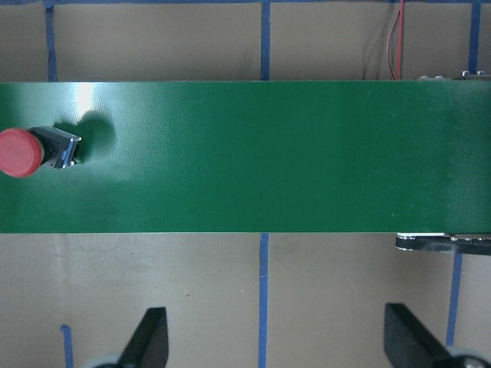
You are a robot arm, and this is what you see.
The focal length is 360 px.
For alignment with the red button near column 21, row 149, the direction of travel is left.
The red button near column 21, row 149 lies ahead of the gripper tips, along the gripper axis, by 6in.
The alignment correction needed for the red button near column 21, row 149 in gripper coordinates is 8in left and 3in up.
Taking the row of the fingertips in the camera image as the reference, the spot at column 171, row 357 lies below it.
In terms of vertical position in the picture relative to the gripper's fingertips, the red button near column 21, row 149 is further up.
